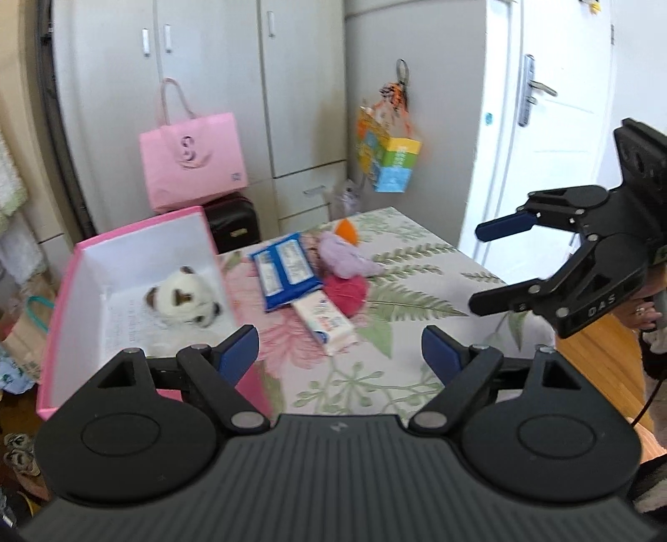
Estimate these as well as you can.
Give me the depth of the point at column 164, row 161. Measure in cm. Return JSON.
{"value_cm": 80.5}
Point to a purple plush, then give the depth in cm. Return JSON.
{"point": [345, 257], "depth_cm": 38.4}
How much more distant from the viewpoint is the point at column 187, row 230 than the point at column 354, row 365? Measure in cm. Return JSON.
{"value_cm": 8.4}
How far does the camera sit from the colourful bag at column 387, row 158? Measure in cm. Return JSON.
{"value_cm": 88.6}
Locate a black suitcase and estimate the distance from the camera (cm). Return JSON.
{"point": [234, 222], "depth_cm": 90.9}
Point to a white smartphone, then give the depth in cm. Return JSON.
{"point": null, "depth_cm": null}
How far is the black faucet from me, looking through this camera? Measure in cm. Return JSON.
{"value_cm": null}
